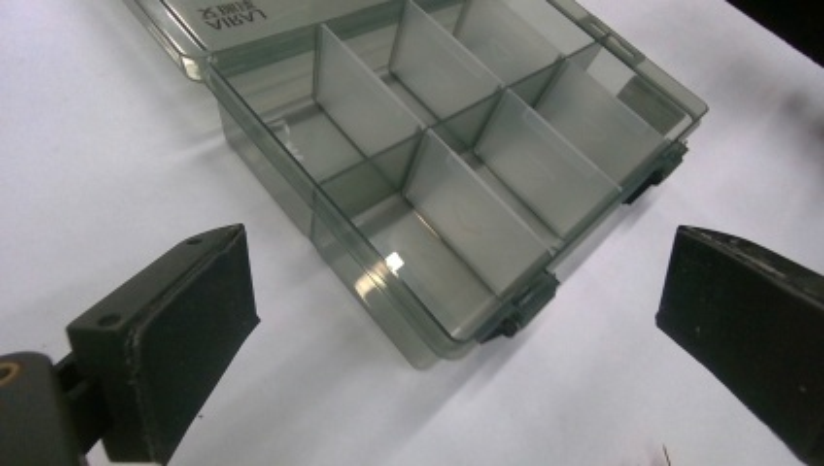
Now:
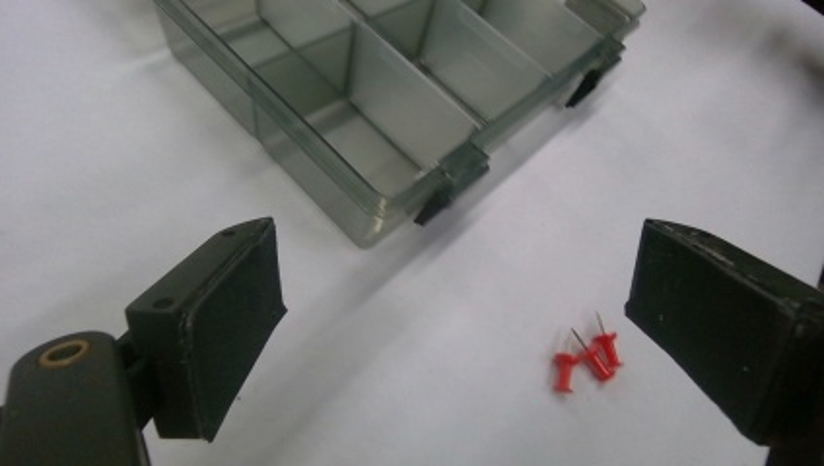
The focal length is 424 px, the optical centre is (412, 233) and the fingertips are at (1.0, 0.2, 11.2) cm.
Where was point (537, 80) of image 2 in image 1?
[604, 192]
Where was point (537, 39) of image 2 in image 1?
[593, 133]
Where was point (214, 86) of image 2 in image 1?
[269, 182]
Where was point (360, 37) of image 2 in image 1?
[426, 143]
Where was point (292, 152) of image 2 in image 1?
[341, 254]
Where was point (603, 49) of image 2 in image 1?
[667, 153]
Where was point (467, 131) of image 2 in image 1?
[539, 253]
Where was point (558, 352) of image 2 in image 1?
out of view
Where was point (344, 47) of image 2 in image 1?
[409, 149]
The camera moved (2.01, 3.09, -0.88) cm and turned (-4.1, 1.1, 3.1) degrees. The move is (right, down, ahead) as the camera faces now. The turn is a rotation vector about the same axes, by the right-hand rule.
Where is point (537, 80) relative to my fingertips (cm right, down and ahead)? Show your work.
Same point in image 1: (604, 192)
Lens distortion: small
With the camera's turn undone = (604, 192) rotated by (4.1, -1.1, -3.1) degrees = (593, 151)
Parallax in y = 151 - 80 = 71 px
Pixels from centre = 151 - 233 = -82 px
Depth = (focal length * move down - pixels from centre * move ahead) / parallax = (424 * 3.09 - (-82) * (-0.88)) / 71 = (1310.16 - 72.16) / 71 = 1238 / 71 = 17.4 cm
Right of the camera = (x - centre x) * depth / focal length = (537 - 412) * 17.4 / 424 = 5.1 cm
Down from the camera = (y - centre y) * depth / focal length = (80 - 233) * 17.4 / 424 = -6.3 cm
Offset = (right, down, depth) - fingertips = (5.1, -6.3, 17.4) - (1.0, 0.2, 11.2) = (4.1, -6.5, 6.2) cm
Between the fingers? no
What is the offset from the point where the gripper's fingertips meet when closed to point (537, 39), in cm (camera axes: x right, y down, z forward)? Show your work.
Same point in image 1: (593, 133)
Lens distortion: small
With the camera's turn undone = (593, 133) rotated by (4.1, -1.1, -3.1) degrees = (581, 92)
Parallax in y = 92 - 39 = 53 px
Pixels from centre = 92 - 233 = -141 px
Depth = (focal length * move down - pixels from centre * move ahead) / parallax = (424 * 3.09 - (-141) * (-0.88)) / 53 = (1310.16 - 124.08) / 53 = 1186.08 / 53 = 22.4 cm
Right of the camera = (x - centre x) * depth / focal length = (537 - 412) * 22.4 / 424 = 6.6 cm
Down from the camera = (y - centre y) * depth / focal length = (39 - 233) * 22.4 / 424 = -10.2 cm
Offset = (right, down, depth) - fingertips = (6.6, -10.2, 22.4) - (1.0, 0.2, 11.2) = (5.6, -10.4, 11.2) cm
Between the fingers? no
